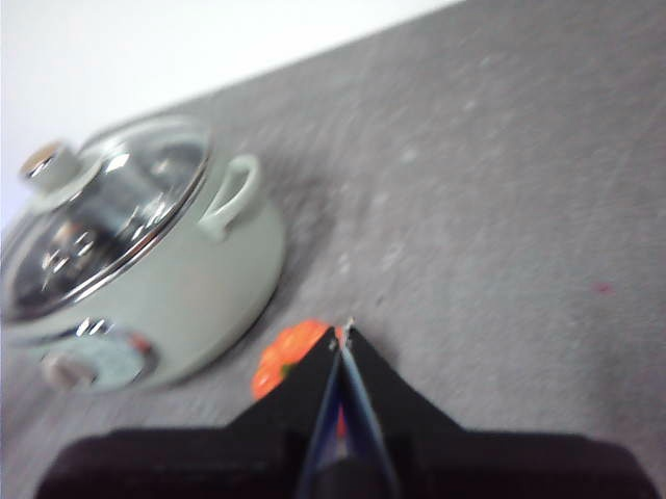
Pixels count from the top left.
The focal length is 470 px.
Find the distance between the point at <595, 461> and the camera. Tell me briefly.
Along the camera's viewing axis, the point at <595, 461> is 5.4 cm out.
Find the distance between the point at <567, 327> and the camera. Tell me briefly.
Along the camera's viewing axis, the point at <567, 327> is 29.8 cm out.
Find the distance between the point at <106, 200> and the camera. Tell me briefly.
Along the camera's viewing axis, the point at <106, 200> is 41.5 cm out.
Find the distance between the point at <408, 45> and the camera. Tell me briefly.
Along the camera's viewing axis, the point at <408, 45> is 64.2 cm out.
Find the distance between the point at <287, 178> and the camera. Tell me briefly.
Along the camera's viewing axis, the point at <287, 178> is 55.7 cm out.
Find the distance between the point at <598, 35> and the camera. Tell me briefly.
Along the camera's viewing axis, the point at <598, 35> is 47.4 cm out.
